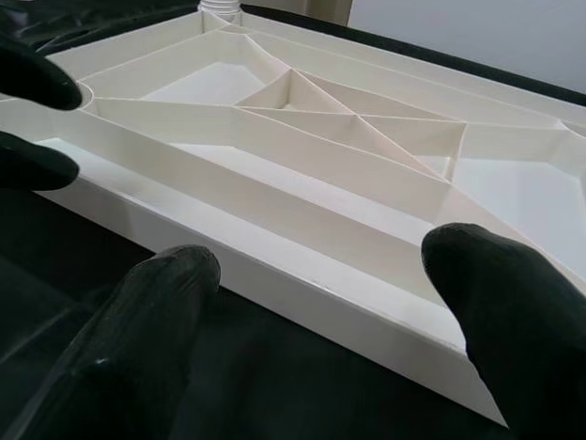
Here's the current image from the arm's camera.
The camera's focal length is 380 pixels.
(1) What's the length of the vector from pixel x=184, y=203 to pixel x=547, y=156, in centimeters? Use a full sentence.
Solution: Measured point to point, pixel x=184, y=203 and pixel x=547, y=156 are 29 centimeters apart.
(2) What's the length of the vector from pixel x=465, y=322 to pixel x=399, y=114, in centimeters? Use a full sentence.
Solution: Measured point to point, pixel x=465, y=322 and pixel x=399, y=114 are 25 centimeters apart.
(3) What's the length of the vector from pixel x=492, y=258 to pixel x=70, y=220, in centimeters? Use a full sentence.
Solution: Measured point to point, pixel x=492, y=258 and pixel x=70, y=220 are 22 centimeters apart.
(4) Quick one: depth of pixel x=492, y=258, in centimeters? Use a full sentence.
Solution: Relative to the camera, pixel x=492, y=258 sits at a depth of 8 centimeters.
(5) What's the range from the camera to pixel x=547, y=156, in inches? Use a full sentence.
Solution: The camera sees pixel x=547, y=156 at a depth of 12 inches.
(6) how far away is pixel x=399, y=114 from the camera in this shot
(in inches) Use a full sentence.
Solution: Pixel x=399, y=114 lies at roughly 12 inches from the camera.
